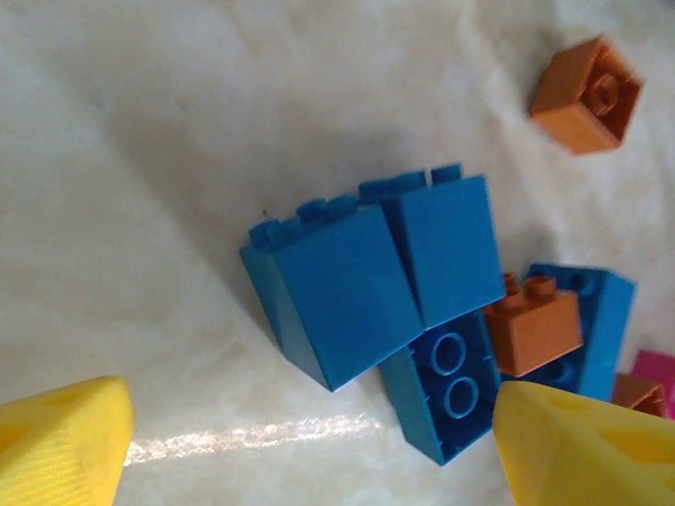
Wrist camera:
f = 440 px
Question: From the camera's view, does putting your hand on the left side of the blue brick at column 440, row 220 and pushing move the blue brick at column 440, row 220 toward the orange-brown lego at column 589, row 87?
(1) yes
(2) no
Answer: (1)

Question: After swapping the blue brick at column 440, row 220 with the orange-brown lego at column 589, row 87, is the blue brick at column 440, row 220 on the right or left side of the orange-brown lego at column 589, row 87, as seen by the camera?
(1) right
(2) left
Answer: (1)

Question: Gripper shoves the smooth-sided blue block at column 443, row 380 sideways, camera view: which way does it go, left or right?
(1) right
(2) left
Answer: (1)

Question: Would you disagree or agree with calling it a mistake to say the smooth-sided blue block at column 443, row 380 is right of the gripper from the camera's view?
(1) agree
(2) disagree
Answer: (2)

